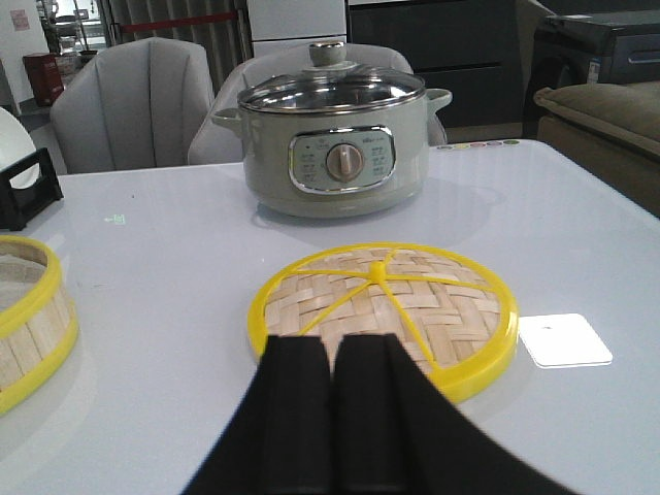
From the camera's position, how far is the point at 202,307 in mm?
479

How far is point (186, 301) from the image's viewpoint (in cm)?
49.2

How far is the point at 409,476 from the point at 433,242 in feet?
1.644

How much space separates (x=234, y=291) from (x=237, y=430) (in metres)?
0.428

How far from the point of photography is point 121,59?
5.030ft

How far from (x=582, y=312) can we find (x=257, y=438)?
418 millimetres

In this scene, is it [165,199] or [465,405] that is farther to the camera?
[165,199]

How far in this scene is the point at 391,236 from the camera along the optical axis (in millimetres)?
587

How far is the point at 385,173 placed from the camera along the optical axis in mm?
583

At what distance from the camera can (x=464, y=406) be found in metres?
0.345

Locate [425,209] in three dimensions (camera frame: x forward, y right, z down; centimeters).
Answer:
(64.7, 12.6, -3.3)

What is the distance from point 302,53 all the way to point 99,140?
82.5cm

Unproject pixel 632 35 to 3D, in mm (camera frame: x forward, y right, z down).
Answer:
(1642, 982, -642)

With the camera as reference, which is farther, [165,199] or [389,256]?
[165,199]

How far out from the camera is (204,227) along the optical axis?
646 millimetres

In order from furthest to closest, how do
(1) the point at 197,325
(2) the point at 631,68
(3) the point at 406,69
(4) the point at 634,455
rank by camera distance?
(2) the point at 631,68 → (3) the point at 406,69 → (1) the point at 197,325 → (4) the point at 634,455

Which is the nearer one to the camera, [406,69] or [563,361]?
[563,361]

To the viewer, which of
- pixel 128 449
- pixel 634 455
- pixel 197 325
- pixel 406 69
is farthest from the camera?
pixel 406 69

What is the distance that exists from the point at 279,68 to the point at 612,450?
2.993ft

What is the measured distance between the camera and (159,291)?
512 millimetres

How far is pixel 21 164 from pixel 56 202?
91 mm

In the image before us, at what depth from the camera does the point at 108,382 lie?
1.294 feet

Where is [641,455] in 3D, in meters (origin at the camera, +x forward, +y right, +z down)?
(0.301, 0.186, 0.129)
